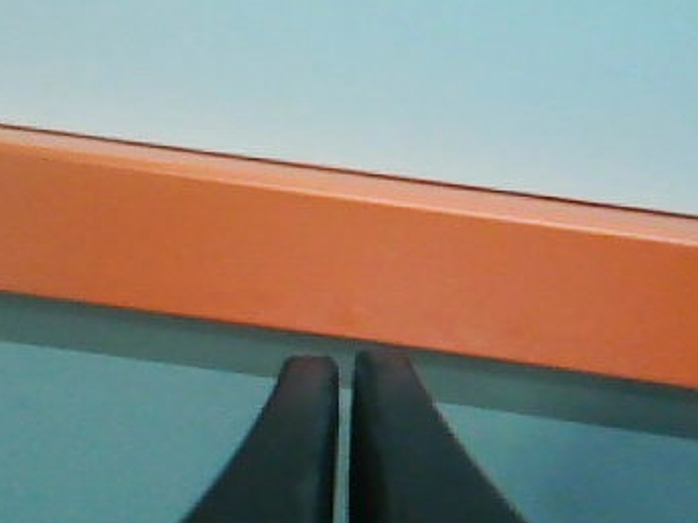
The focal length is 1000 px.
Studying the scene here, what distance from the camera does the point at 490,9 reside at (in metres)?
0.213

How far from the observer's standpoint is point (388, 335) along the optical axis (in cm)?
21.2

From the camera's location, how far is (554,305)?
0.685ft

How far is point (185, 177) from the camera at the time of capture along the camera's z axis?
208 mm

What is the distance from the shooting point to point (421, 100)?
0.719 ft

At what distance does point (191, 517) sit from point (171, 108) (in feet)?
0.509

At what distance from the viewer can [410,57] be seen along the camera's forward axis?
0.217 meters

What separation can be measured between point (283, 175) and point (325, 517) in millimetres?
134

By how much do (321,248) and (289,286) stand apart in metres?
0.011

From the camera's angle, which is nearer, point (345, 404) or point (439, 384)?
point (345, 404)

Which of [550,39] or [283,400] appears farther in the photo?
[550,39]

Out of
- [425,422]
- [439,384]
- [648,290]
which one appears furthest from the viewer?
[439,384]

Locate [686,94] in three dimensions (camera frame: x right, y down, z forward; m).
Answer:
(0.073, -0.036, 0.216)

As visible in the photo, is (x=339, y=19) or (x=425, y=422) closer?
(x=425, y=422)

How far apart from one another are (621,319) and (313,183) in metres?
0.070

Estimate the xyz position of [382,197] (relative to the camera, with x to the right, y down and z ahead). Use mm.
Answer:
(7, -14, 211)

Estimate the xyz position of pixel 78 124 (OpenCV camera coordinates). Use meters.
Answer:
(-0.062, -0.031, 0.227)

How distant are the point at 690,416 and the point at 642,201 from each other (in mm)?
52

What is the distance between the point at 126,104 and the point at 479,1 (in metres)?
0.082

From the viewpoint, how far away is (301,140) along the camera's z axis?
0.224m

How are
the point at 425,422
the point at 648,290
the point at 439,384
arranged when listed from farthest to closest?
the point at 439,384
the point at 648,290
the point at 425,422

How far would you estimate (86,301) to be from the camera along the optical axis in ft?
0.694

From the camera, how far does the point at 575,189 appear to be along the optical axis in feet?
0.729
